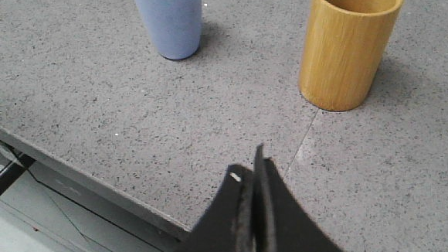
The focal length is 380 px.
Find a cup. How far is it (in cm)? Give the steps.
Position in the image: (356, 1)
Edges: (308, 24), (382, 52)
Apparent span = sqrt((382 - 308)**2 + (52 - 24)**2) = 79 px
True span ~ 7.6 cm
Depth = focal length * true span / apparent span = 380 * 7.6 / 79 = 36.6 cm
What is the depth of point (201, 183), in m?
0.36
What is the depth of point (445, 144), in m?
0.39
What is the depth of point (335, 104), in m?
0.41
